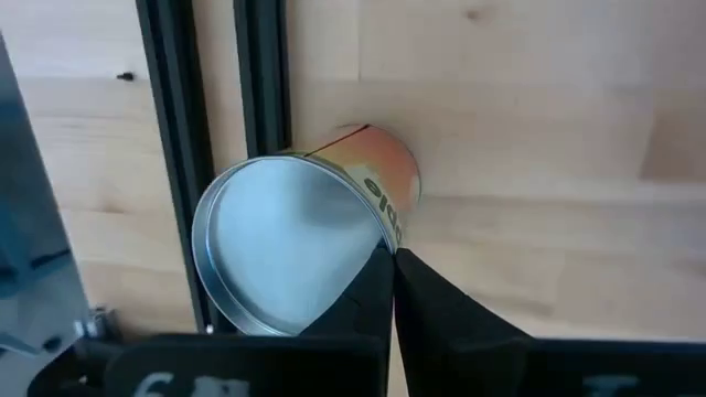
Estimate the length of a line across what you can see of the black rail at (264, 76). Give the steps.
Real size ≈ 2.5 cm
Endpoints: (240, 78), (287, 76)
Apparent size = √((287 - 240)² + (78 - 76)²) = 47 px
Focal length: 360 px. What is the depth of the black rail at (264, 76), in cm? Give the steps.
Distance = focal length × real size / apparent size = 360 × 2.5 / 47 = 19.1 cm
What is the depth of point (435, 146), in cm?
20.2
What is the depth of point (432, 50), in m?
0.18
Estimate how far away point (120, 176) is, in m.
0.25
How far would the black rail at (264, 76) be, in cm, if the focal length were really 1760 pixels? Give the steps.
Distance = focal length × real size / apparent size = 1760 × 2.5 / 47 = 93.6 cm
